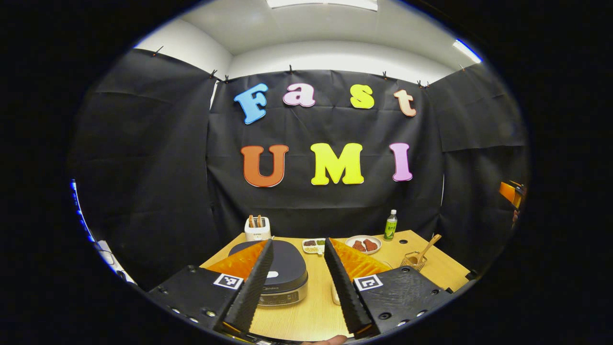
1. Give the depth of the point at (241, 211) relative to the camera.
90.7 cm
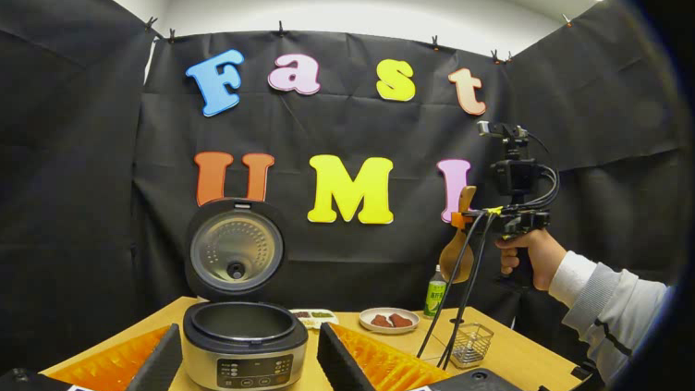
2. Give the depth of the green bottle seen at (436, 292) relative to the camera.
90.3 cm
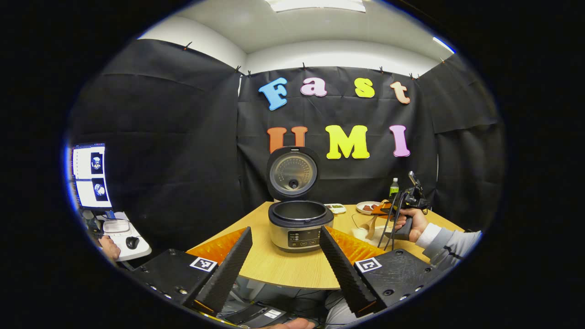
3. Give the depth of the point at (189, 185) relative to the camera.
75.2 cm
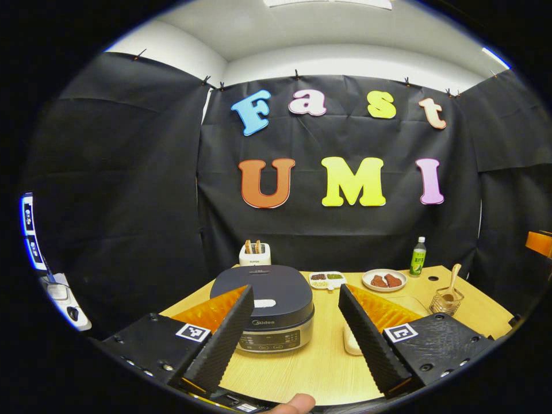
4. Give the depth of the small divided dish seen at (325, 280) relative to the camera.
67.8 cm
